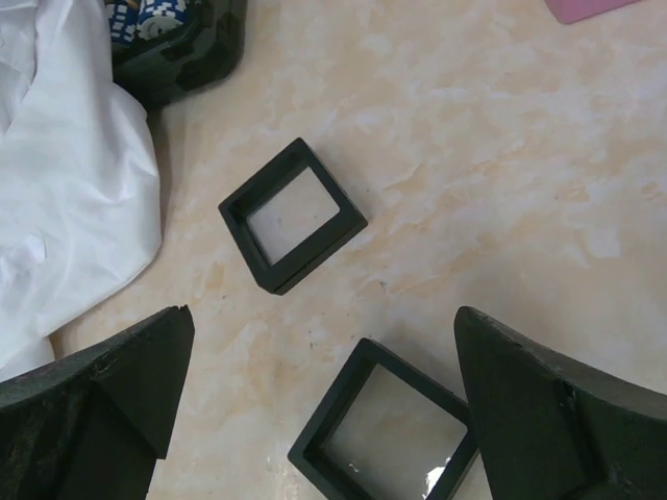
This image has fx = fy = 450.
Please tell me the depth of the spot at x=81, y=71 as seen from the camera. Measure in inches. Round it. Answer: 11 inches.
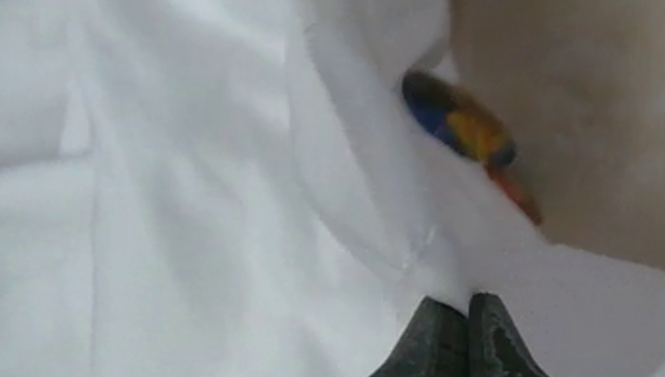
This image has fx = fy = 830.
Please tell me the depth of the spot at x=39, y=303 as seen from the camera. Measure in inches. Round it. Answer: 15 inches.
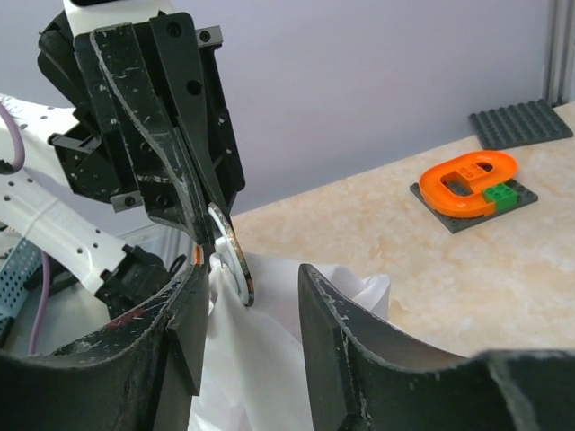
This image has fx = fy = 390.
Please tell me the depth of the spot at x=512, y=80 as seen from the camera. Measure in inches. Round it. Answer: 30 inches.
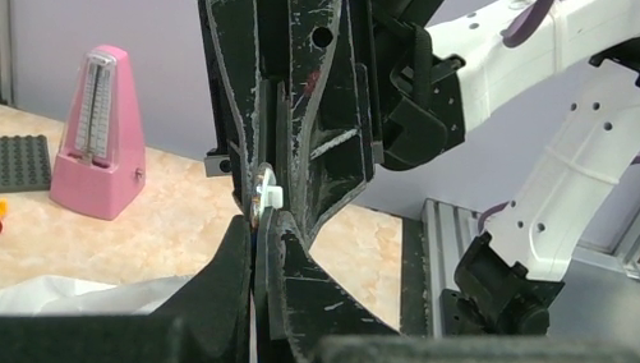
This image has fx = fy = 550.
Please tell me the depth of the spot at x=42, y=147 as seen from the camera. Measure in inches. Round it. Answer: 30 inches.
